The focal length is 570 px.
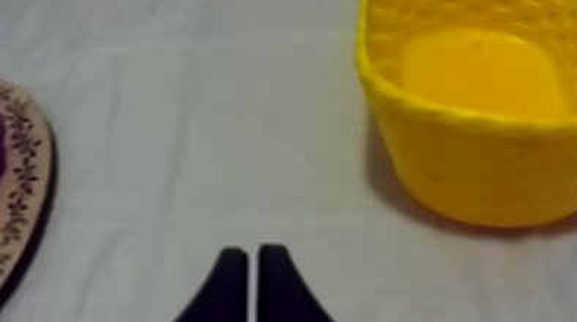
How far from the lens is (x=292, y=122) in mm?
393

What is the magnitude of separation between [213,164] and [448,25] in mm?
219

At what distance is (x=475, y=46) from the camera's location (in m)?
0.429

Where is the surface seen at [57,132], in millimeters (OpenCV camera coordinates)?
(-173, -20, 404)

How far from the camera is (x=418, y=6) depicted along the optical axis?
421mm

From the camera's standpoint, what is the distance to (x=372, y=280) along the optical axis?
1.014 ft

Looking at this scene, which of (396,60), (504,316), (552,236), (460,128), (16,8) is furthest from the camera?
(16,8)

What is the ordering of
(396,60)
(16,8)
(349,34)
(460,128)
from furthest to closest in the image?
(16,8), (349,34), (396,60), (460,128)

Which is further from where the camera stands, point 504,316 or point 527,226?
point 527,226

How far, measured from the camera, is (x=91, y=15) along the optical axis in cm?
50.5

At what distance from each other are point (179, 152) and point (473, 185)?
0.196 meters

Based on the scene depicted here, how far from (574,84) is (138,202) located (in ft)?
1.044

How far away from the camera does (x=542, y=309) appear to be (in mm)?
287

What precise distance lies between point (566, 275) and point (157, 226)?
0.810ft

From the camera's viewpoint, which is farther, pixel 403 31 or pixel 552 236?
pixel 403 31

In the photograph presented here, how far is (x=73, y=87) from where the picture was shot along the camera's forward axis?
1.437 feet

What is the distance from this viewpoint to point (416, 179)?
311mm

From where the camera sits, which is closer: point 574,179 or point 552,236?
point 574,179

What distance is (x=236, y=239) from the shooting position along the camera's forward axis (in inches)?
13.13

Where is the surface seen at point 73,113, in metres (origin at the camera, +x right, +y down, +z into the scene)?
(-0.165, -0.036, 0.416)

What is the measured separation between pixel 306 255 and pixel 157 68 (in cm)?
21.0

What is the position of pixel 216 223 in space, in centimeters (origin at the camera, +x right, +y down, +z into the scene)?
(-4.4, 3.8, 34.1)

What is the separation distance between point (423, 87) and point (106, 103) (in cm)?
23.9
